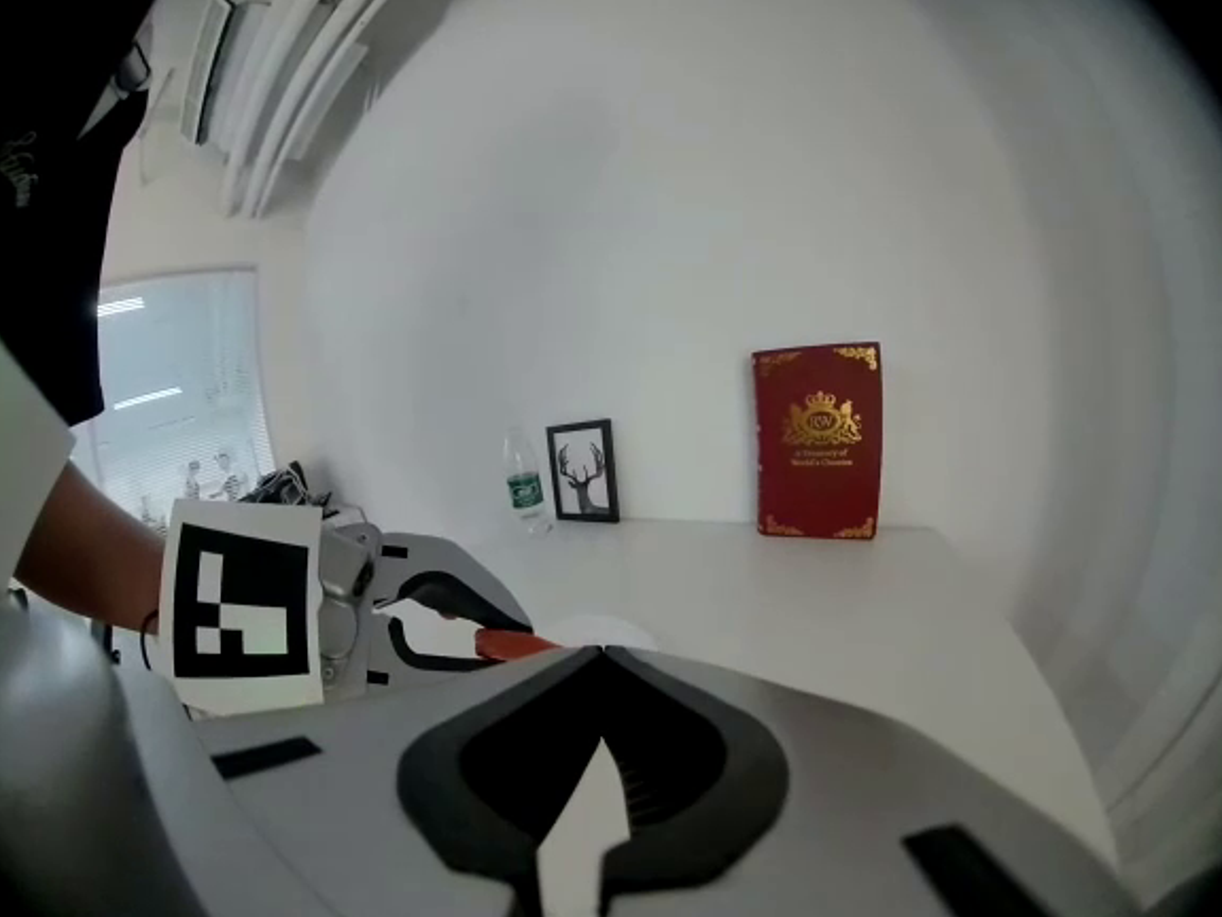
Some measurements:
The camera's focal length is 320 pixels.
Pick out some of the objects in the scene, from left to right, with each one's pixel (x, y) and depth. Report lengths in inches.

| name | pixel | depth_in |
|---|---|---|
| red object | [503, 646] | 7.0 |
| clear plastic bottle | [525, 487] | 22.7 |
| black framed deer picture | [582, 463] | 24.7 |
| red book | [819, 408] | 14.9 |

